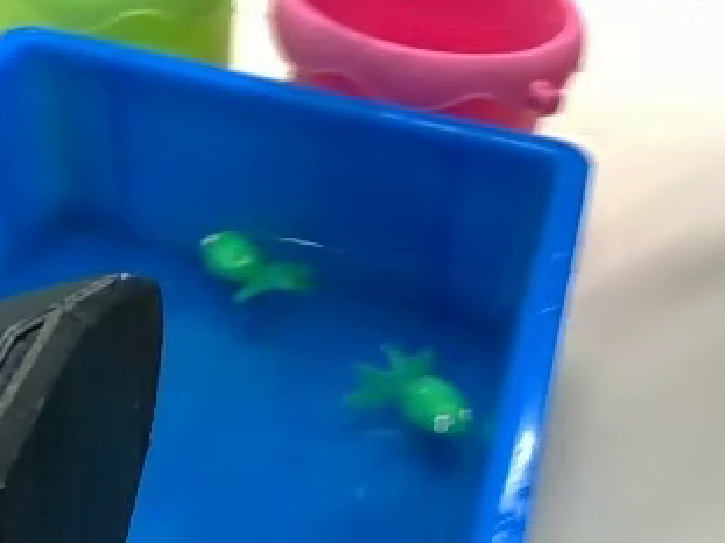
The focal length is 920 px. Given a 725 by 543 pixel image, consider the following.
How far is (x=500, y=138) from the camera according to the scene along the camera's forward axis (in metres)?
0.286

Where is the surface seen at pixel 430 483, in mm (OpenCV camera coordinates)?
(20, 63, 270)

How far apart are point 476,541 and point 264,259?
0.533 ft

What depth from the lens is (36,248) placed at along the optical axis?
33.3 centimetres

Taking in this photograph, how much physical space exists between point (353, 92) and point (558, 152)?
0.079m

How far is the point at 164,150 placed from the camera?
0.320 meters

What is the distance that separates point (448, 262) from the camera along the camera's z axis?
305 mm

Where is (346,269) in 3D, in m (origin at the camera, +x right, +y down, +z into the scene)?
(-0.005, -0.001, 0.319)

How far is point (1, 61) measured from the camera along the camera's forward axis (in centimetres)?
30.2

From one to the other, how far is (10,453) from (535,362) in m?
0.175

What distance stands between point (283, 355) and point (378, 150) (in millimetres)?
76

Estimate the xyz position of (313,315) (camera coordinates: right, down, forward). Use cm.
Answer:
(-1.7, 1.6, 32.4)

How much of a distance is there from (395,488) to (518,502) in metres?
0.083

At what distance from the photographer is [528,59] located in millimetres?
318

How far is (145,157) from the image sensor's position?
0.324m

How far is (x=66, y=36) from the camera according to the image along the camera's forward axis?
0.316m

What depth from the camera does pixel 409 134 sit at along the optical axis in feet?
0.963
